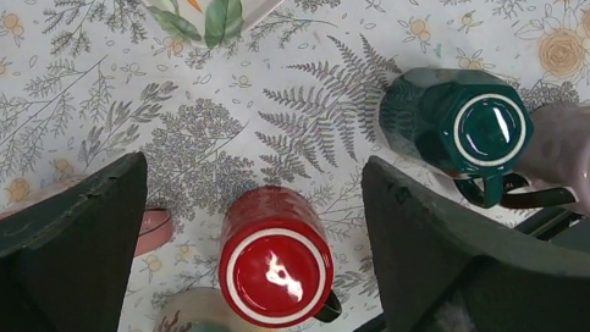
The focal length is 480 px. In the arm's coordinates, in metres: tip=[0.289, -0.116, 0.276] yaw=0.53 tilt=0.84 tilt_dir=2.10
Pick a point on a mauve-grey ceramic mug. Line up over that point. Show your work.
Mauve-grey ceramic mug: pixel (585, 150)
Spot straight below the gripper: (251, 118)
Gap right in the picture ≈ 0.235 m
Gap up in the picture ≈ -0.014 m
Picture right, in the arm's axes = (cos(yaw), sin(yaw)) = (cos(0.53), sin(0.53)) = (0.863, 0.506)
Picture up, in the arm's axes = (-sin(yaw), cos(yaw)) = (-0.506, 0.863)
Move = gap right × picture right + gap up × picture up = 0.235 × (0.863, 0.506) + (-0.014) × (-0.506, 0.863) = (0.210, 0.107) m
Goal = tip + move = (0.289, -0.116) + (0.210, 0.107) = (0.499, -0.009) m
Length of the move = √(0.210² + 0.107²) = 0.236 m
Lined up already (within 0.02 m)? 0.236 ≥ 0.02, so no
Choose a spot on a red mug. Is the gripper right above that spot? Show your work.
Red mug: pixel (275, 272)
Spot straight below the gripper: (251, 118)
Gap right in the picture ≈ 0.018 m
Gap up in the picture ≈ -0.103 m
Picture right, in the arm's axes = (cos(yaw), sin(yaw)) = (cos(0.53), sin(0.53)) = (0.863, 0.506)
Picture up, in the arm's axes = (-sin(yaw), cos(yaw)) = (-0.506, 0.863)
Move = gap right × picture right + gap up × picture up = 0.018 × (0.863, 0.506) + (-0.103) × (-0.506, 0.863) = (0.068, -0.080) m
Goal = tip + move = (0.289, -0.116) + (0.068, -0.080) = (0.357, -0.196) m
Length of the move = √(0.068² + (-0.080)²) = 0.105 m
Lined up (within 0.02 m)? 0.105 ≥ 0.02, so no
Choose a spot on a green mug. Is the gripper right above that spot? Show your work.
Green mug: pixel (463, 122)
Spot straight below the gripper: (251, 118)
Gap right in the picture ≈ 0.134 m
Gap up in the picture ≈ 0.006 m
Picture right, in the arm's axes = (cos(yaw), sin(yaw)) = (cos(0.53), sin(0.53)) = (0.863, 0.506)
Picture up, in the arm's axes = (-sin(yaw), cos(yaw)) = (-0.506, 0.863)
Move = gap right × picture right + gap up × picture up = 0.134 × (0.863, 0.506) + 0.006 × (-0.506, 0.863) = (0.113, 0.073) m
Goal = tip + move = (0.289, -0.116) + (0.113, 0.073) = (0.402, -0.043) m
Length of the move = √(0.113² + 0.073²) = 0.135 m
Lined up (within 0.02 m)? 0.135 ≥ 0.02, so no
